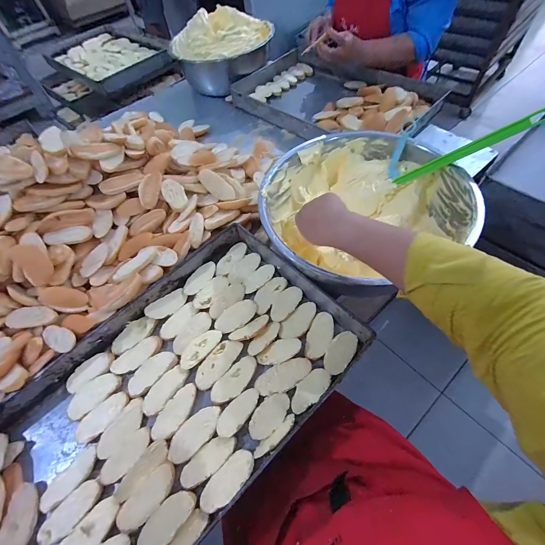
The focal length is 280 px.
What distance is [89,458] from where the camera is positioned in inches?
17.34

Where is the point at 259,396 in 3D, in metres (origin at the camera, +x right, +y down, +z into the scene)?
(-0.021, 0.207, 0.459)

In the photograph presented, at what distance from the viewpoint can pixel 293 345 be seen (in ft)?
1.630

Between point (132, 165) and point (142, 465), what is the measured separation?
0.622m

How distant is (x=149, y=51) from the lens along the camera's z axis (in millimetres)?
1297

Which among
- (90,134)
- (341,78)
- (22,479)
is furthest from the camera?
(341,78)

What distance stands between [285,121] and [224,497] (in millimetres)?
926

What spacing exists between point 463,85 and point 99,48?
210.2 cm

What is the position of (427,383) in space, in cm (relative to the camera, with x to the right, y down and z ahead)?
(57.7, 41.3, 102.6)

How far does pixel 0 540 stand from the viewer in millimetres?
387

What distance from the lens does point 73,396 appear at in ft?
1.599

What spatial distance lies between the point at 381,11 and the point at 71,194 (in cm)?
103.8

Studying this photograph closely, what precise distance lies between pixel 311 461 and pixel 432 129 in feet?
3.089

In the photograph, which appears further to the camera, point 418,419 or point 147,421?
point 418,419

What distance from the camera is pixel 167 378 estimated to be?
0.485 metres

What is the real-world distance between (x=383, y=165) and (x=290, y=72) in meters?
0.724

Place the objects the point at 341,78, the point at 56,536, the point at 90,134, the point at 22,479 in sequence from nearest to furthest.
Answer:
the point at 56,536 < the point at 22,479 < the point at 90,134 < the point at 341,78

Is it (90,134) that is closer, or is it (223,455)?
(223,455)

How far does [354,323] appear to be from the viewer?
0.481m

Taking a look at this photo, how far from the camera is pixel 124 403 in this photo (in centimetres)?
47.5

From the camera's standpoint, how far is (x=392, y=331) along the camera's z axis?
1.102m

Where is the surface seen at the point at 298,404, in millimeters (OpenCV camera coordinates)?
(42, 216, 452)
